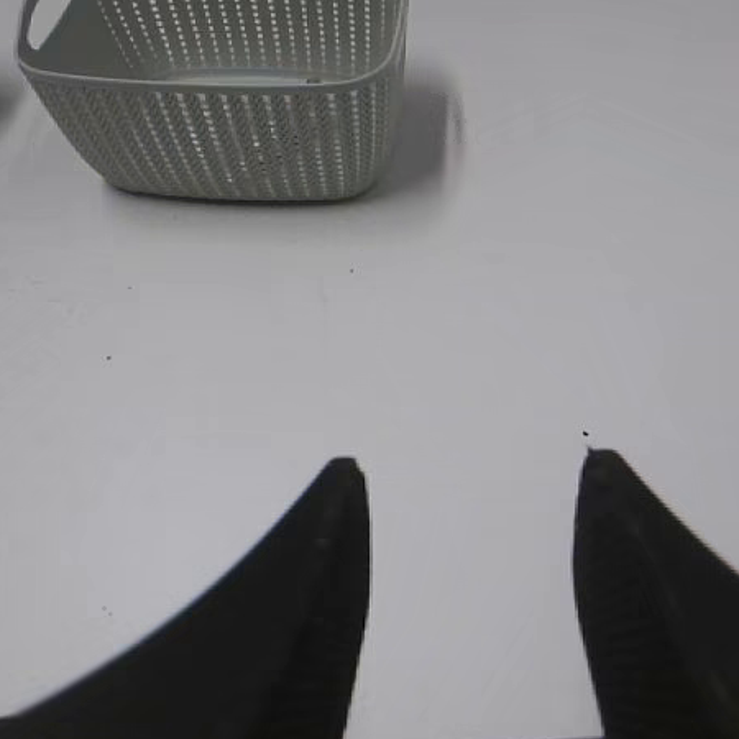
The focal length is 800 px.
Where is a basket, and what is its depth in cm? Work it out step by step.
Position in the image: (227, 92)
Opposite edges: (38, 95), (399, 95)
Apparent span = 399 - 38 = 361 px
Real span: about 18.9 cm
Depth = focal length * real span / apparent span = 800 * 18.9 / 361 = 41.9 cm
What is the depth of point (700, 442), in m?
0.385
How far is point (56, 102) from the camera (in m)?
0.430
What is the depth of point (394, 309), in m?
0.434
